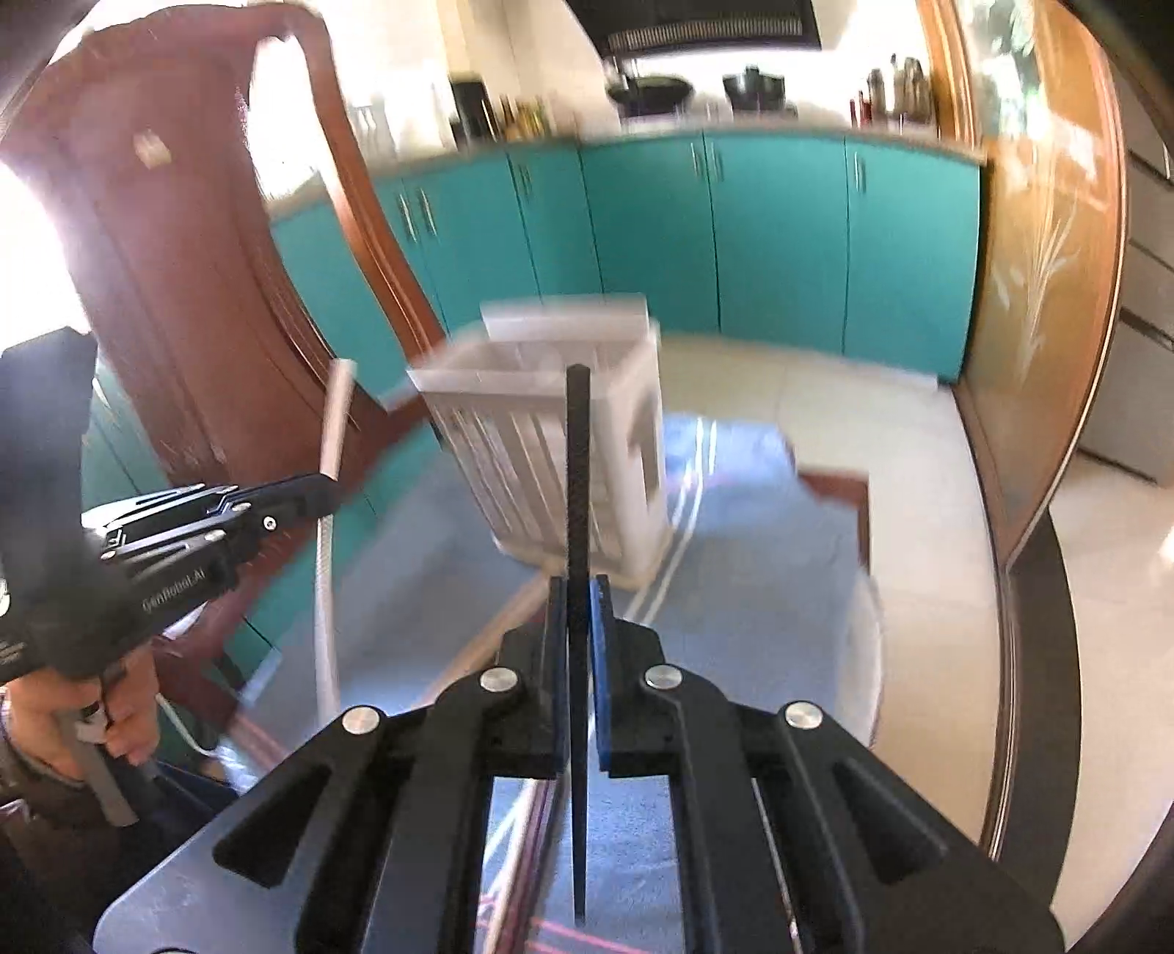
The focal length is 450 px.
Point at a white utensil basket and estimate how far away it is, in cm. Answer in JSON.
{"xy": [495, 385], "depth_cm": 24.6}
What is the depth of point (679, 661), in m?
0.252
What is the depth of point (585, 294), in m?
1.463
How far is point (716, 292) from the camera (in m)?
1.371
